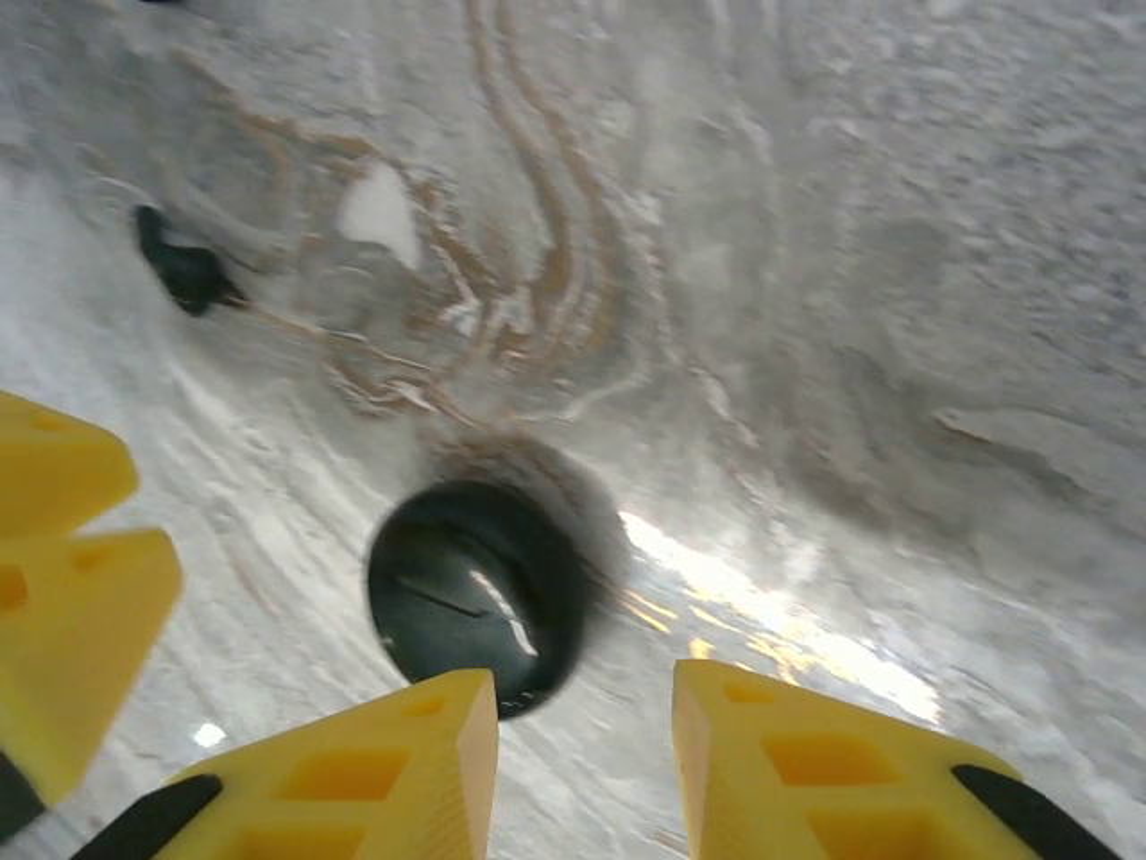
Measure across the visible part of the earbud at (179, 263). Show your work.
Actual span: about 1.2 cm
Edges: (157, 279), (203, 247)
Apparent span = sqrt((203 - 157)^2 + (279 - 247)^2) = 56 px
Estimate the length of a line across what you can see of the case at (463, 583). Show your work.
Actual span: about 4.7 cm
Edges: (371, 543), (586, 638)
Apparent span = sqrt((586 - 371)^2 + (638 - 543)^2) = 235 px
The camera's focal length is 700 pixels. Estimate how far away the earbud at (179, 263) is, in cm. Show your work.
Distance = focal length * actual span / apparent span = 700 * 1.2 / 56 = 15.0 cm
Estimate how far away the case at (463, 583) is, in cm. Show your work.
Distance = focal length * actual span / apparent span = 700 * 4.7 / 235 = 14.0 cm
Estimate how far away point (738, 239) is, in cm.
11.1
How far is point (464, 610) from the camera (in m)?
0.13
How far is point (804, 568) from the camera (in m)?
0.12
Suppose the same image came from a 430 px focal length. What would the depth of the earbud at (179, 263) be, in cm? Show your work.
Distance = focal length * actual span / apparent span = 430 * 1.2 / 56 = 9.2 cm
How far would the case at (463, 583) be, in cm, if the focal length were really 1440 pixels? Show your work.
Distance = focal length * actual span / apparent span = 1440 * 4.7 / 235 = 28.8 cm
